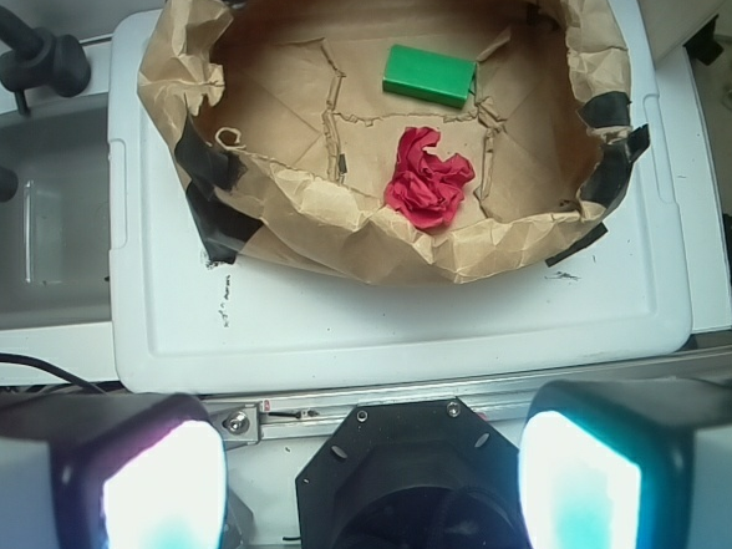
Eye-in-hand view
measured depth of the green block seen at (430, 75) (cm):
28.5
direct distance the green block seen at (430, 75)–the red paper seen at (430, 181) (cm):
8.1
true distance the point at (466, 132) to the point at (258, 20) (cm):
17.3
depth of the point at (452, 350) (cm):
27.8
Euclidean distance the point at (310, 329) to the point at (69, 318) (cm):
18.1
depth of the red paper seen at (430, 181) (cm):
26.9
